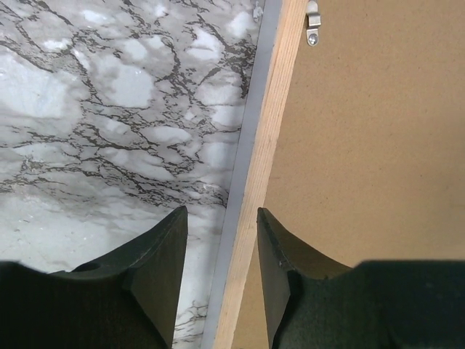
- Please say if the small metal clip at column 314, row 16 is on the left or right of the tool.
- The small metal clip at column 314, row 16 lies to the gripper's right.
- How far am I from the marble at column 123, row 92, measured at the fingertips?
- The gap from the gripper tips to the marble at column 123, row 92 is around 8.0 centimeters.
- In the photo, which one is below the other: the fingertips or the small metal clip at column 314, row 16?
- The fingertips appear below the small metal clip at column 314, row 16 in the photo.
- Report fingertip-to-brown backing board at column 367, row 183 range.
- The brown backing board at column 367, row 183 lies roughly 13.0 centimeters from the fingertips.
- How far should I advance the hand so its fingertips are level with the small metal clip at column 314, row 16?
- Along where the gripper points, the separation between its tips and the small metal clip at column 314, row 16 is 8.8 centimeters.
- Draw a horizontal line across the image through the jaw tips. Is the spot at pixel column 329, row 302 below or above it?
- The spot at pixel column 329, row 302 appears below the jaw tips in the image.
